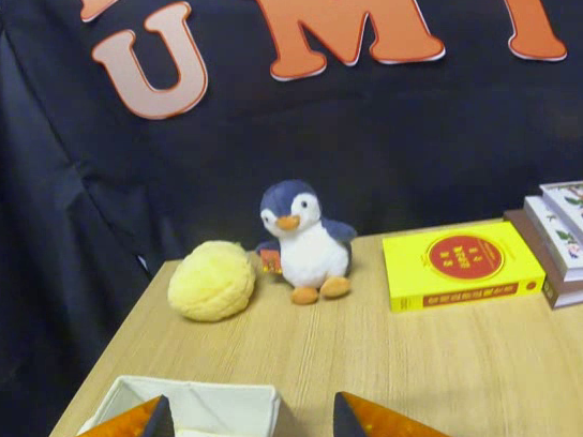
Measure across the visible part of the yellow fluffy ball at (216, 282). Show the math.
Actual span ~ 14.3 cm
Edge pixels: (175, 271), (253, 292)
Apparent span = sqrt((253 - 175)**2 + (292 - 271)**2) = 81 px
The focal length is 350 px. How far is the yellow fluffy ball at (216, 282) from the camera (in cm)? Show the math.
Distance from the camera = focal length * actual span / apparent span = 350 * 14.3 / 81 = 61.8 cm
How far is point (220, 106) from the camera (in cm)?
71.6
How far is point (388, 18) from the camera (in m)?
0.463
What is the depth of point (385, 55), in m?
0.522
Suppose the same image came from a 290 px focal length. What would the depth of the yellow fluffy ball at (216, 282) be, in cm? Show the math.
Distance from the camera = focal length * actual span / apparent span = 290 * 14.3 / 81 = 51.2 cm
